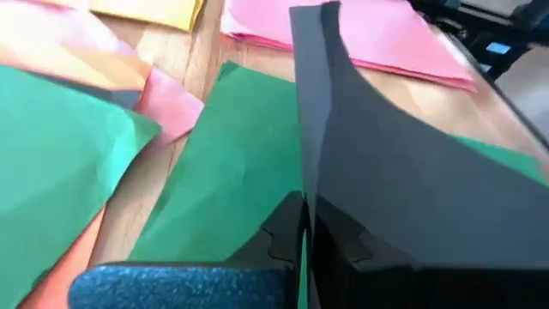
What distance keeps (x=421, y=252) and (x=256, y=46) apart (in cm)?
22.3

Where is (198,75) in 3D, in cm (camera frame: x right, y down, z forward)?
(-6.2, -6.4, 22.0)

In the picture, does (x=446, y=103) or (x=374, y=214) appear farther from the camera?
(x=446, y=103)

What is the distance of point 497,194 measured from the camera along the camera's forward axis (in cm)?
20.8

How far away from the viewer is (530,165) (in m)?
0.26

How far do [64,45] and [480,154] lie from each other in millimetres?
339

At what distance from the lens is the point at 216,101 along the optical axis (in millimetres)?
205

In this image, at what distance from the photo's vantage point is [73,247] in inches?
4.82

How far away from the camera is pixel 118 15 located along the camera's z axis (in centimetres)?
24.2

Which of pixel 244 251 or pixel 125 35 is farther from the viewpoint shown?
pixel 125 35

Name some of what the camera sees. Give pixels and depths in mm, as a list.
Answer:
- green sheet [232,172]: 169 mm

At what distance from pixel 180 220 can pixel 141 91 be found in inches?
4.04

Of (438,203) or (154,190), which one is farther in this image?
(438,203)

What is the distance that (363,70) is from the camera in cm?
29.6

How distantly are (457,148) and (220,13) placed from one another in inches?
10.40

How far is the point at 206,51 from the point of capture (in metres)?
0.24

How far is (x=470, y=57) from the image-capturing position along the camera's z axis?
41.6 cm

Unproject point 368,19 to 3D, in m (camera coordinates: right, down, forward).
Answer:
(0.124, -0.186, 0.374)
